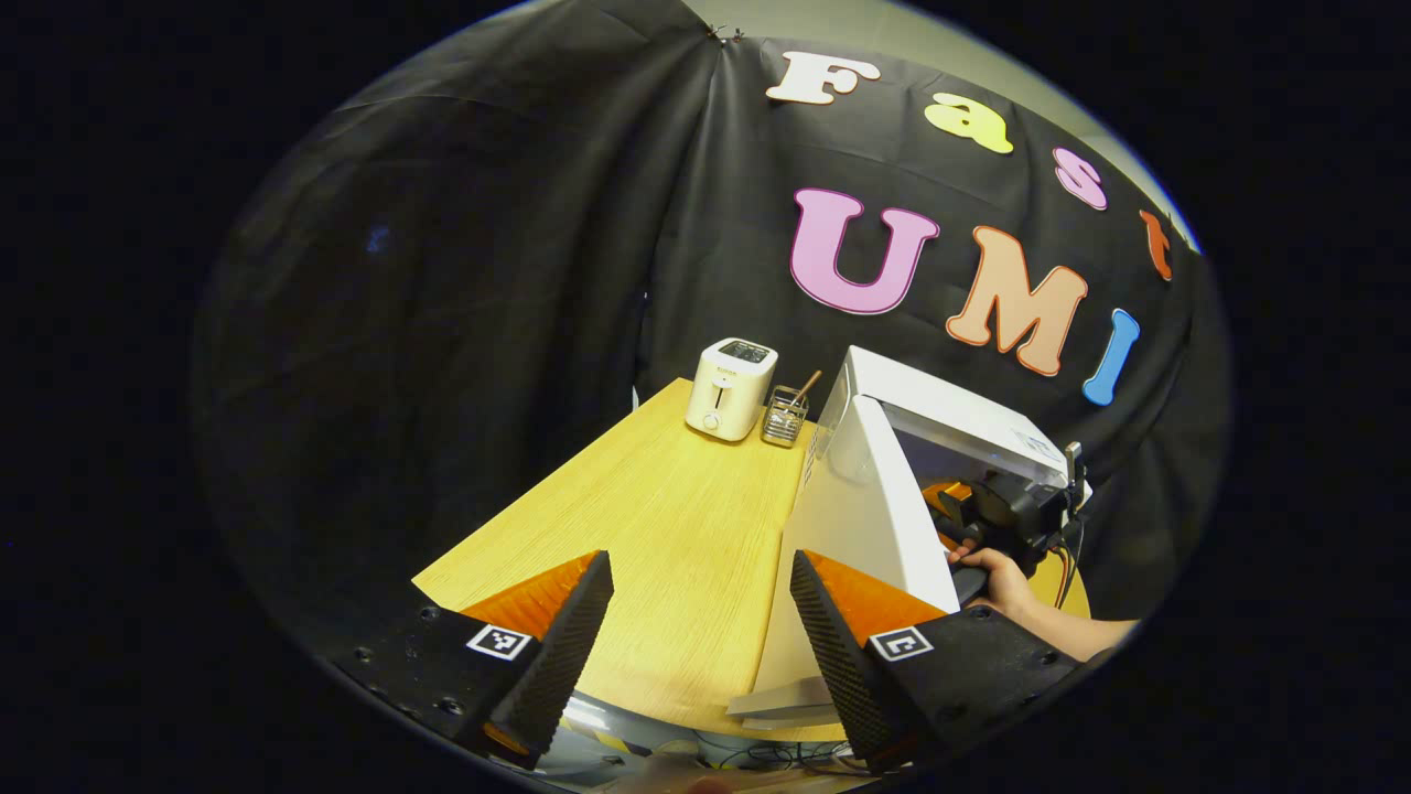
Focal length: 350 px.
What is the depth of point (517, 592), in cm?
9.3
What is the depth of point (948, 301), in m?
0.597
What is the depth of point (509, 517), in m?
0.364
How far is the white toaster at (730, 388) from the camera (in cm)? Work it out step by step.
Real size ~ 12.9 cm
Opposite edges: (695, 377), (763, 399)
Size in pixels = sqrt((763 - 695)**2 + (399 - 377)**2) = 71 px
Depth = focal length * real size / size in pixels = 350 * 12.9 / 71 = 63.6 cm
